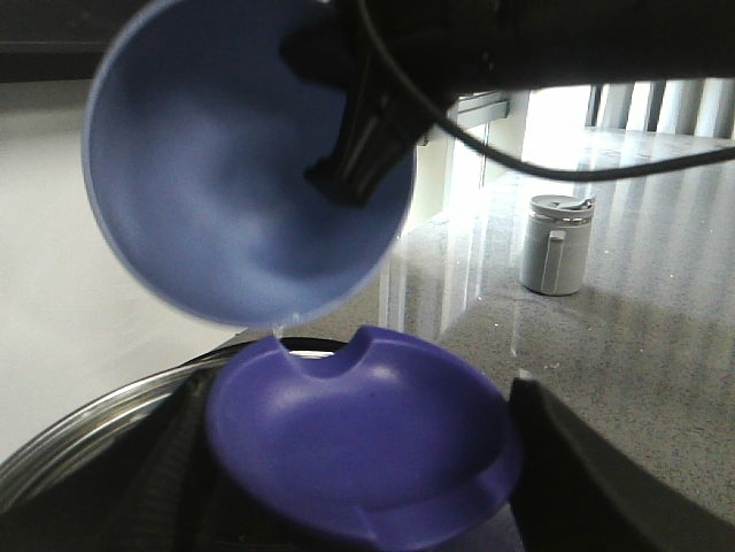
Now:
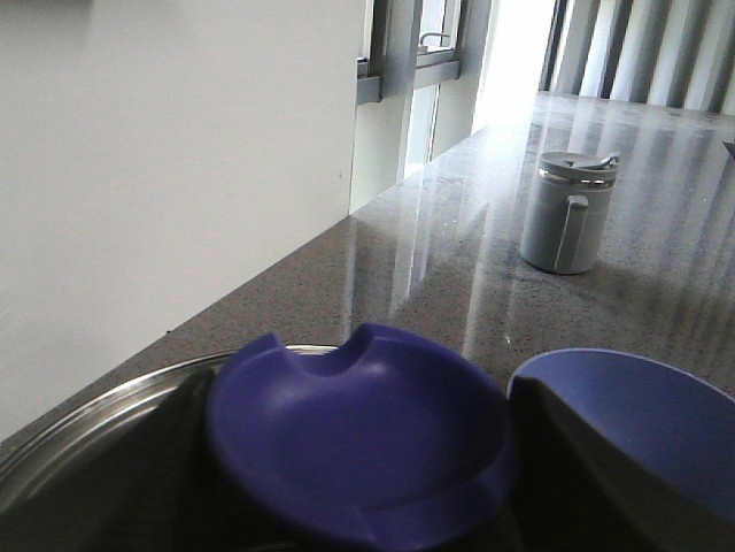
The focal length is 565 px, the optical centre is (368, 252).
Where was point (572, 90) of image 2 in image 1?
[619, 124]
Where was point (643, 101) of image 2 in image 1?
[691, 133]
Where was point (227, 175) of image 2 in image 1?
hidden
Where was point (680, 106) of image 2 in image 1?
[728, 137]
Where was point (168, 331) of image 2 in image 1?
[236, 333]
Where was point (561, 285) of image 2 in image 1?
[547, 304]
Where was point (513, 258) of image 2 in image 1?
[513, 282]
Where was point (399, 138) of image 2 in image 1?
[443, 177]
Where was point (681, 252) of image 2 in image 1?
[668, 277]
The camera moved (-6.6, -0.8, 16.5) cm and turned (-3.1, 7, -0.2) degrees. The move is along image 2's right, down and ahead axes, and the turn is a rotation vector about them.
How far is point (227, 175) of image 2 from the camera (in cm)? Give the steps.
Same point in image 1: hidden, so can't triangulate
Depth by eye ≈ 50.0 cm
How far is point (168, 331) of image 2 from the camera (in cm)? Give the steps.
Same point in image 1: (236, 333)
Lens distortion: small
Corrected for the turn = (236, 333) rotated by (3.1, -7, 0.2) degrees = (162, 304)
Disparity in y = 304 - 331 = -27 px
Pixels from centre = 304 - 252 = 52 px
Depth = (focal length · move down - pixels from centre · move ahead) / disparity = (565 · (-0.8) - 52 · 16.5) / (-27) = (-452 - 858) / (-27) = -1310 / (-27) = 48.5 cm
